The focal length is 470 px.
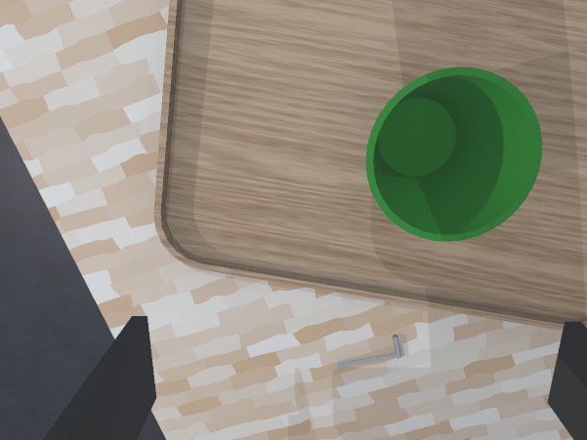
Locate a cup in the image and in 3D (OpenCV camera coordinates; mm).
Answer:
(453, 154), at (87, -36, 256)

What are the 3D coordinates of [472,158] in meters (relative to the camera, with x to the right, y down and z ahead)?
(0.089, -0.031, 0.235)

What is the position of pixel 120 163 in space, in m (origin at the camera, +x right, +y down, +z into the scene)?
(-0.100, -0.033, 0.280)

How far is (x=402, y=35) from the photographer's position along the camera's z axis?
24.9cm

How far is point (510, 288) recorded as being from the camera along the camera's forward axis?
28.4cm

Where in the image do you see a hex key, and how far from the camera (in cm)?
[375, 358], 30.3 cm

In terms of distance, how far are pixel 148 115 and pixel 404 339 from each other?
0.21 metres

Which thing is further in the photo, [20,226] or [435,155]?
[20,226]

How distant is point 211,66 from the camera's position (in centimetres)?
25.9

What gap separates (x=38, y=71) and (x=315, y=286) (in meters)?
0.20

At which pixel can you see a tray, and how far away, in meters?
(317,94), 0.260 meters

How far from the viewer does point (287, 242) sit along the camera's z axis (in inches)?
11.18

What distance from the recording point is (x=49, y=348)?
1.09 metres

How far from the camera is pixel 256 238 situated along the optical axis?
285 millimetres

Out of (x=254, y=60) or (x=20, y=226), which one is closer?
(x=254, y=60)

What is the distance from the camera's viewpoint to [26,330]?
1085 mm

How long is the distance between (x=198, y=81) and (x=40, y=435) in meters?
1.23

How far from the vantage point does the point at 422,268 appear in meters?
0.28

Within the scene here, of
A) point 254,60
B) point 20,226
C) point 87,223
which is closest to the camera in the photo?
point 254,60

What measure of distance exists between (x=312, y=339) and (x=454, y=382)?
99 mm
